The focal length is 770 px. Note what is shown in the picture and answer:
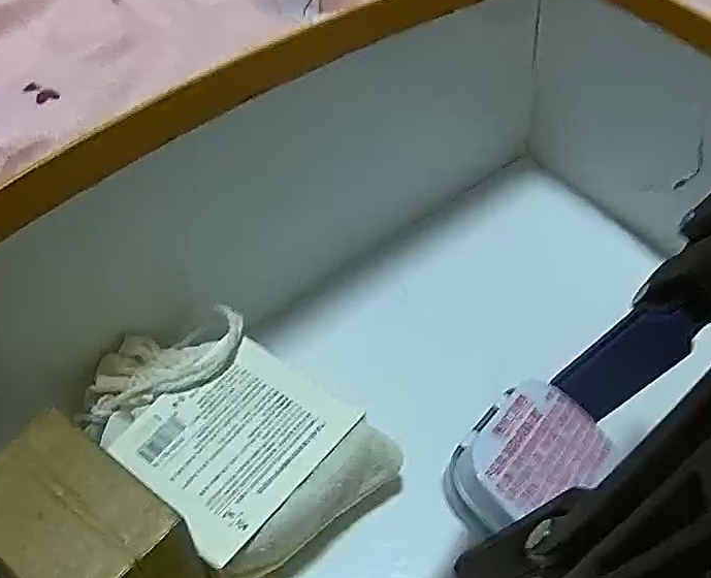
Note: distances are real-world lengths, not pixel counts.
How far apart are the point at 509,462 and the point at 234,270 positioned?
0.416 ft

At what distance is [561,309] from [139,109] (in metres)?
0.184

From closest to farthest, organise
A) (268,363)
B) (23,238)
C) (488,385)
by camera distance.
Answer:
1. (23,238)
2. (268,363)
3. (488,385)

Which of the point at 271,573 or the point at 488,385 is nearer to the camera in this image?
the point at 271,573

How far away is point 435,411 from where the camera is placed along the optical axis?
274mm

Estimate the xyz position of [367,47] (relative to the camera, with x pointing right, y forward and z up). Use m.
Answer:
(0.006, 0.258, 0.084)

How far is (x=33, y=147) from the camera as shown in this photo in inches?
11.01

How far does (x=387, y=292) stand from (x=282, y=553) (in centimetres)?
12.1

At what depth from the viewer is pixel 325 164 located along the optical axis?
0.907 ft

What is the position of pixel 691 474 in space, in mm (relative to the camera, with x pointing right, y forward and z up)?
(52, 108, -26)

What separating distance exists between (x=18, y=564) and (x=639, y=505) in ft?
0.485

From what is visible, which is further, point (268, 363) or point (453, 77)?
point (453, 77)

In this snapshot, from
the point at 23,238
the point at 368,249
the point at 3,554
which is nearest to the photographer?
the point at 3,554

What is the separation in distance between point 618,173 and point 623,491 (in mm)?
229

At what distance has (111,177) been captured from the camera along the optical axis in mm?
216

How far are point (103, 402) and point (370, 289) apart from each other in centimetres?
11.6

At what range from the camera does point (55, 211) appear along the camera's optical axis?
0.208m

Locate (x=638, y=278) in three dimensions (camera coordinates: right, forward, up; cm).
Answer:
(12.4, 32.3, 0.8)

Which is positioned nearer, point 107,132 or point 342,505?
point 107,132

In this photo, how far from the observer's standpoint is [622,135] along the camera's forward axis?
1.031ft

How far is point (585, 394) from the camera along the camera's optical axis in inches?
8.58

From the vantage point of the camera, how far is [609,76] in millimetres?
303

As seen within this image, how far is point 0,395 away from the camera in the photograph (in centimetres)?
22.5
